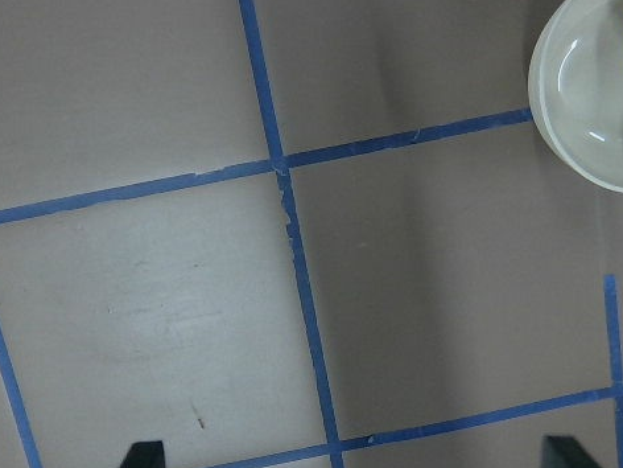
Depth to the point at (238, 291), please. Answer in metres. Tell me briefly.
I'd estimate 0.474 m.
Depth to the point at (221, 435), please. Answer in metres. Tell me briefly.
I'd estimate 0.499 m.
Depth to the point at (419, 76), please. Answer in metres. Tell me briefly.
I'd estimate 0.448 m.
